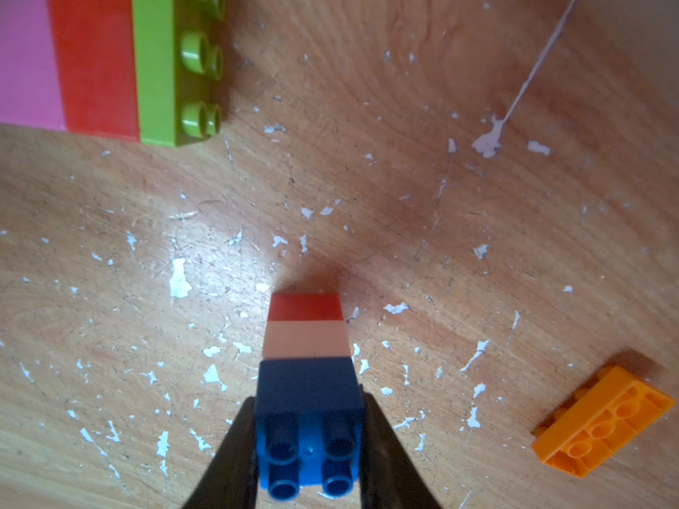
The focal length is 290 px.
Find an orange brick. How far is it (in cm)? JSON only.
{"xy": [613, 409], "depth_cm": 14.9}
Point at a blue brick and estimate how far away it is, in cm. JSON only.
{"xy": [310, 407], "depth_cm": 7.9}
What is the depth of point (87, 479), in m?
0.178
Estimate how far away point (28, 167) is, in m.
0.109
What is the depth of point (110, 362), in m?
0.144
